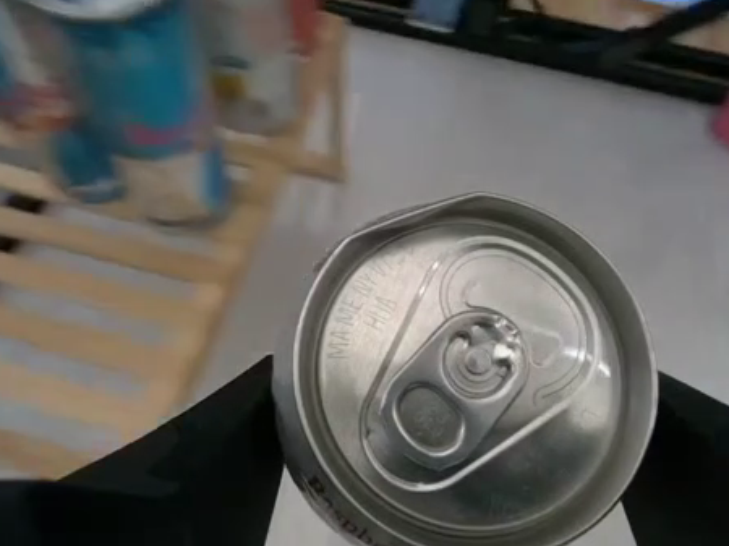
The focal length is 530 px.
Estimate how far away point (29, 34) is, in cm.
19.4
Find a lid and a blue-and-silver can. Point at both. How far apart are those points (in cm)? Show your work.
Lid: pixel (483, 378), depth: about 7.6 cm
Blue-and-silver can: pixel (127, 26), depth: about 17.2 cm
Gap across the image: about 14.0 cm
Depth gap = 17.2 - 7.6 = 9.6 cm
Straight-line distance = sqrt(gap across the image^2 + depth gap^2) = sqrt(14.0^2 + 9.6^2) = 17.0 cm
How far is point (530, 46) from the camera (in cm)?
61.2
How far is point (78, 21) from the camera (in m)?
0.167
